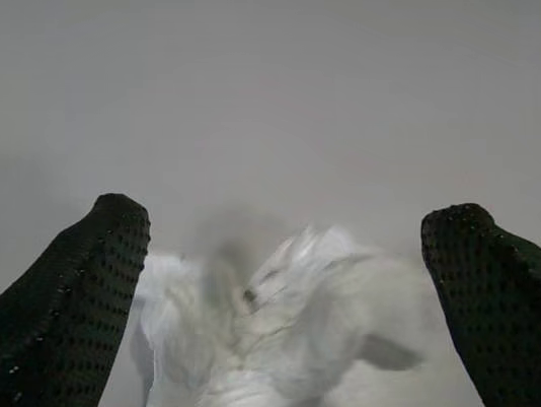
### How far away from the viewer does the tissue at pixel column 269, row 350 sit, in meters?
Roughly 0.128 m from the viewpoint.

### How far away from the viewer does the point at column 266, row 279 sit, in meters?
Roughly 0.143 m from the viewpoint.

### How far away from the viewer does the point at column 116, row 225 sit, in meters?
Roughly 0.079 m from the viewpoint.

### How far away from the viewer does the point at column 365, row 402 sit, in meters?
Roughly 0.121 m from the viewpoint.

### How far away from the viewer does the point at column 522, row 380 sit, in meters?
Roughly 0.070 m from the viewpoint.

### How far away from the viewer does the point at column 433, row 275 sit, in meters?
Roughly 0.100 m from the viewpoint.

